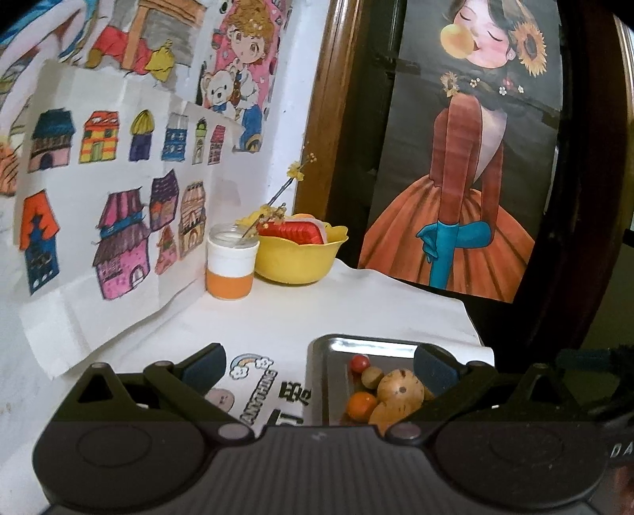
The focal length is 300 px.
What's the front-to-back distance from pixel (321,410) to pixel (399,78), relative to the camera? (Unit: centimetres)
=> 43.6 centimeters
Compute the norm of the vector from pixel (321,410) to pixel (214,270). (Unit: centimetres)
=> 27.2 centimeters
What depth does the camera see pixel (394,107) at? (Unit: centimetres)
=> 74.3 centimeters
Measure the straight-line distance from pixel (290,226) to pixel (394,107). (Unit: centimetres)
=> 53.3 centimeters
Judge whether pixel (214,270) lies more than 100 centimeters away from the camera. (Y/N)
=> N
